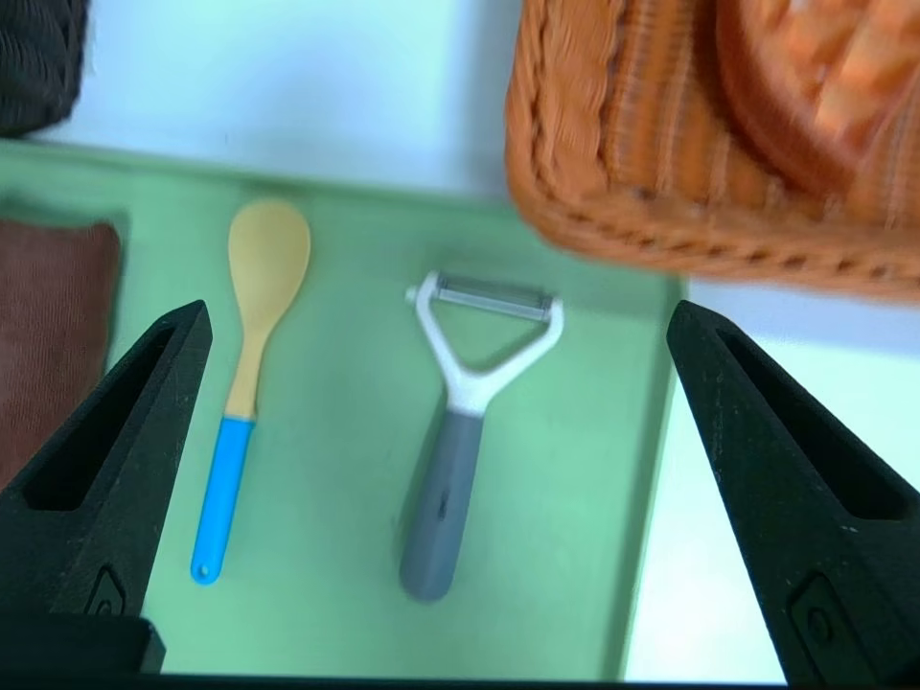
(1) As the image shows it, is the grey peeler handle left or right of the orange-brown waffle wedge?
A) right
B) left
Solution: B
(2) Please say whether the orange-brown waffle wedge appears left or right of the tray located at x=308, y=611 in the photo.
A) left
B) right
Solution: B
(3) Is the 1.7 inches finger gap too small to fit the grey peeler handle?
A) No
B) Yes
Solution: A
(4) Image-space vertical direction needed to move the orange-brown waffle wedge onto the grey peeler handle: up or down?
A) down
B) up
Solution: A
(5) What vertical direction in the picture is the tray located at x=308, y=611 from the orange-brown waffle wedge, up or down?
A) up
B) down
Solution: B
